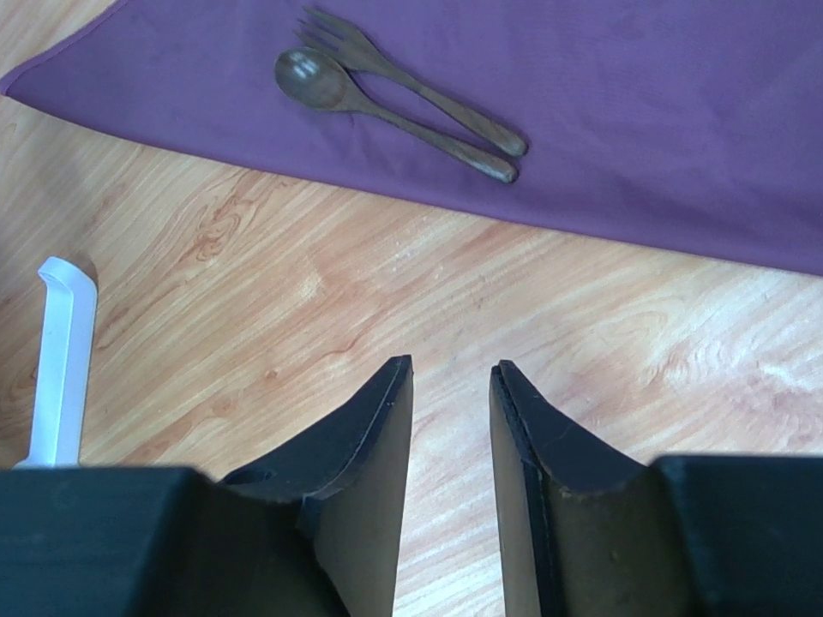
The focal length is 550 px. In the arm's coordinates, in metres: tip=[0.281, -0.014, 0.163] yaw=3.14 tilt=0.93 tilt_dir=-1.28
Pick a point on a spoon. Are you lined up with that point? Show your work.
Spoon: at (315, 82)
Spot straight below the gripper: (559, 337)
Offset right in the image ≈ -0.131 m
Offset up in the image ≈ 0.144 m
Image right, in the arm's axes = (cos(yaw), sin(yaw)) = (cos(3.14), sin(3.14)) = (-1.000, 0.002)
Image up, in the arm's axes = (-sin(yaw), cos(yaw)) = (-0.002, -1.000)
Move = offset right × image right + offset up × image up = -0.131 × (-1.000, 0.002) + 0.144 × (-0.002, -1.000) = (0.131, -0.144) m
Target = tip + move = (0.281, -0.014) + (0.131, -0.144) = (0.412, -0.158) m
Length of the move = √(0.131² + (-0.144)²) = 0.195 m
Lined up (within 0.02 m)? 0.195 ≥ 0.02, so no
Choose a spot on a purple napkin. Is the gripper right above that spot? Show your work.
Purple napkin: at (764, 131)
Spot straight below the gripper: (559, 337)
Offset right in the image ≈ 0.095 m
Offset up in the image ≈ 0.093 m
Image right, in the arm's axes = (cos(yaw), sin(yaw)) = (cos(3.14), sin(3.14)) = (-1.000, 0.002)
Image up, in the arm's axes = (-sin(yaw), cos(yaw)) = (-0.002, -1.000)
Move = offset right × image right + offset up × image up = 0.095 × (-1.000, 0.002) + 0.093 × (-0.002, -1.000) = (-0.095, -0.093) m
Target = tip + move = (0.281, -0.014) + (-0.095, -0.093) = (0.186, -0.107) m
Length of the move = √((-0.095)² + (-0.093)²) = 0.133 m
Lined up (within 0.02 m)? 0.133 ≥ 0.02, so no
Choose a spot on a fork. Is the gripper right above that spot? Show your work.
Fork: at (333, 37)
Spot straight below the gripper: (559, 337)
Offset right in the image ≈ -0.129 m
Offset up in the image ≈ 0.176 m
Image right, in the arm's axes = (cos(yaw), sin(yaw)) = (cos(3.14), sin(3.14)) = (-1.000, 0.002)
Image up, in the arm's axes = (-sin(yaw), cos(yaw)) = (-0.002, -1.000)
Move = offset right × image right + offset up × image up = -0.129 × (-1.000, 0.002) + 0.176 × (-0.002, -1.000) = (0.129, -0.176) m
Target = tip + move = (0.281, -0.014) + (0.129, -0.176) = (0.410, -0.190) m
Length of the move = √(0.129² + (-0.176)²) = 0.218 m
Lined up (within 0.02 m)? 0.218 ≥ 0.02, so no
